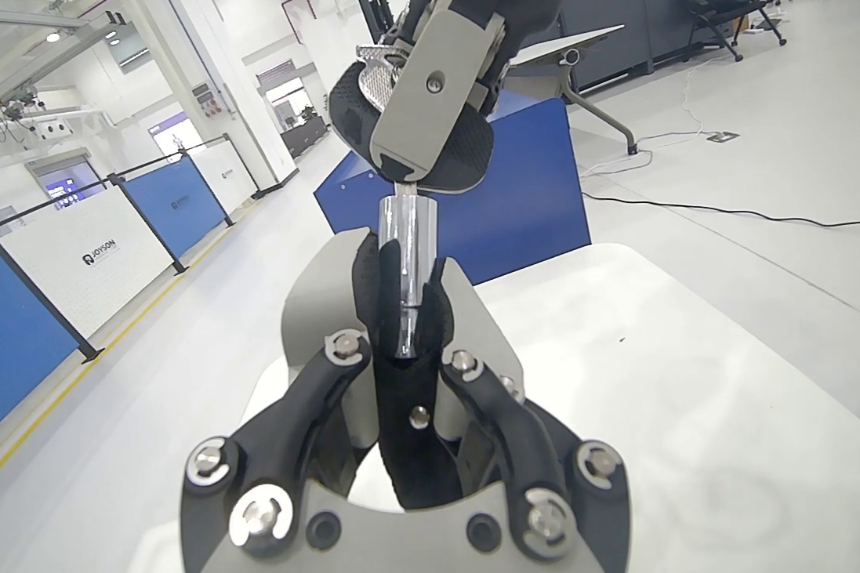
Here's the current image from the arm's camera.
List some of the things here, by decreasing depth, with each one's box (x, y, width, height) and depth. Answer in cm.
white barrier panel: [191, 140, 65, 75]; 549.7 cm
blue barrier panel: [125, 157, 100, 100]; 438.7 cm
white barrier panel: [0, 187, 171, 150]; 314.1 cm
white folding table: [504, 24, 133, 131]; 202.7 cm
blue barrier panel: [315, 99, 275, 185]; 59.6 cm

